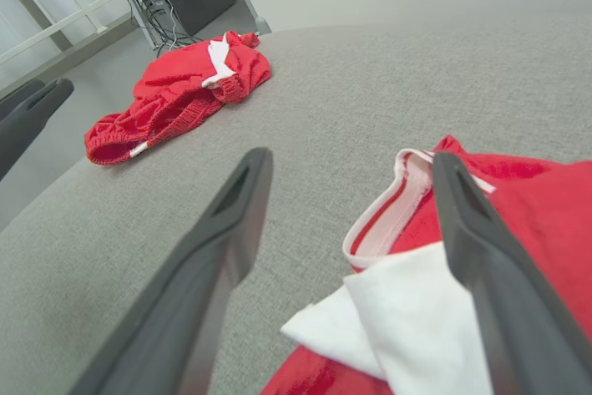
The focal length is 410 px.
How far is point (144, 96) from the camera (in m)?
0.457
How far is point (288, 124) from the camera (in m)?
0.351
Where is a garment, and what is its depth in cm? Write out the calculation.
Pixel: (130, 130)
Edge pixels: (85, 145), (257, 45)
Size in the image = √((257 - 85)² + (145 - 45)²) = 199 px
Real size ≈ 21.7 cm
Distance from the camera = focal length × real size / size in the image = 410 × 21.7 / 199 = 44.7 cm
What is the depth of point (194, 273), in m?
0.069
